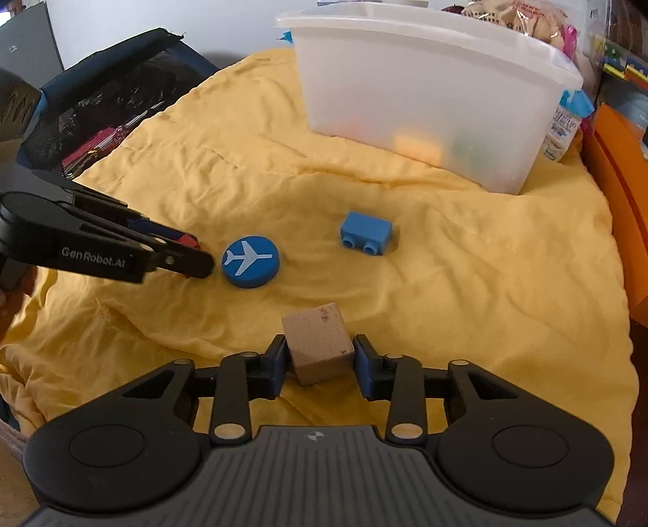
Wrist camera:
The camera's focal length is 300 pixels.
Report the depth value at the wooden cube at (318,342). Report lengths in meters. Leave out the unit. 0.13
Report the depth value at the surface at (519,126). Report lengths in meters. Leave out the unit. 0.18
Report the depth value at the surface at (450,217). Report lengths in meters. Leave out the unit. 0.21
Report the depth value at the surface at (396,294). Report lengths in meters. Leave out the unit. 0.18
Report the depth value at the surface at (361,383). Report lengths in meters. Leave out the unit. 0.11
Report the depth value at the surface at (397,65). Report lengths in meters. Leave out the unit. 0.20
